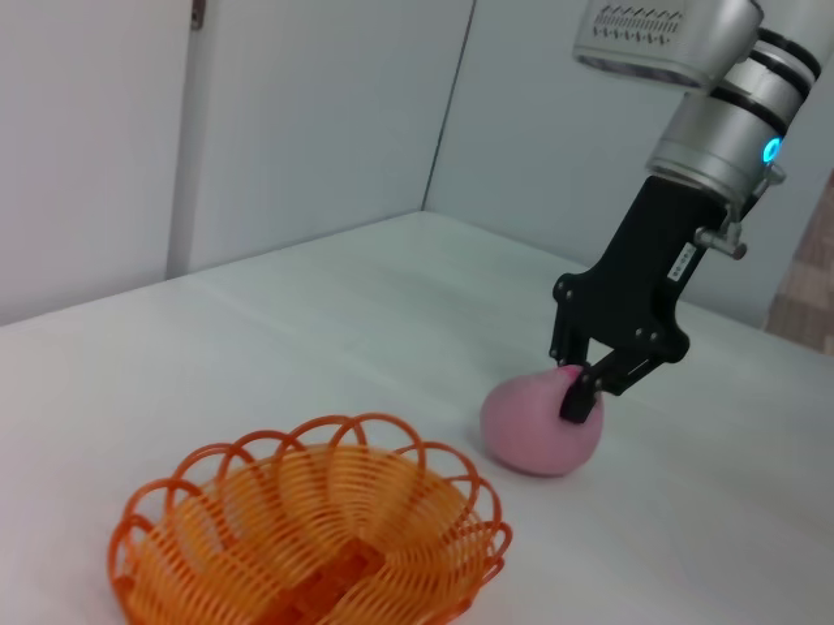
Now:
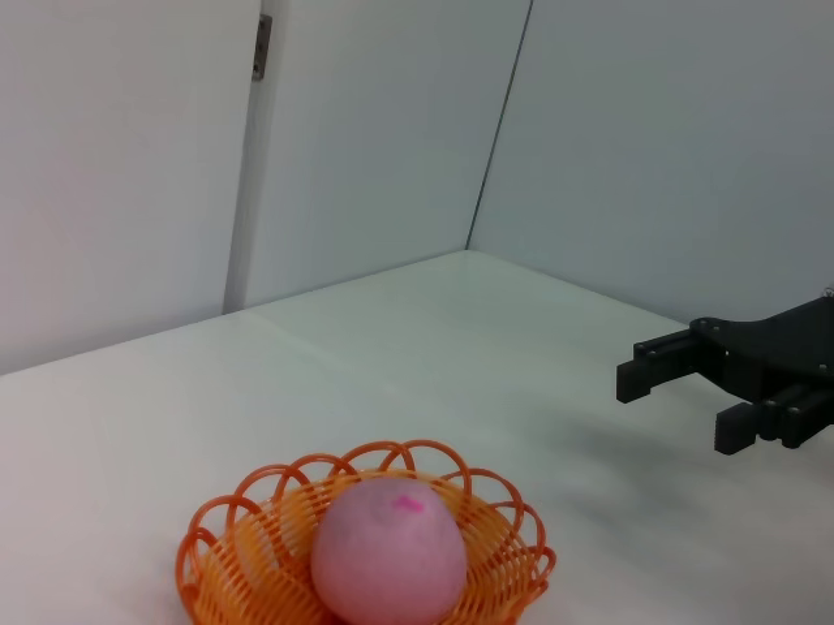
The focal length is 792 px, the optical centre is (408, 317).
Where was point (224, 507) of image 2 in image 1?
[162, 490]
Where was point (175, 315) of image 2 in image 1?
[113, 282]
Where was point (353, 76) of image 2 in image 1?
[300, 27]
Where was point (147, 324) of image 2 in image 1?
[83, 292]
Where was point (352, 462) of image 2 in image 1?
[300, 438]
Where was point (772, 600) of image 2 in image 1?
[727, 566]
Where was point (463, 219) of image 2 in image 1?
[417, 179]
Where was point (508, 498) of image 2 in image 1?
[464, 471]
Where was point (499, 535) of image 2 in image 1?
[454, 510]
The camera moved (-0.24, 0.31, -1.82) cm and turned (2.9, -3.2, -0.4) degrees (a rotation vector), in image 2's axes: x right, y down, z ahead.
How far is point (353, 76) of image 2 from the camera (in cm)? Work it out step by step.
Same point in image 1: (300, 27)
Lens distortion: small
With the camera's turn undone = (300, 27) rotated by (-2.9, 3.2, 0.4) degrees = (348, 73)
Shift in x = 348 - 353 = -5 px, too small to triangulate
Depth by eye: about 63.3 cm
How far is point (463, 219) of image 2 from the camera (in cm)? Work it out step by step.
Same point in image 1: (417, 179)
Lens distortion: small
With the camera's turn undone = (417, 179) rotated by (-2.9, 3.2, 0.4) degrees = (462, 220)
Shift in x = 462 - 463 = -1 px, too small to triangulate
Depth by eye: about 89.8 cm
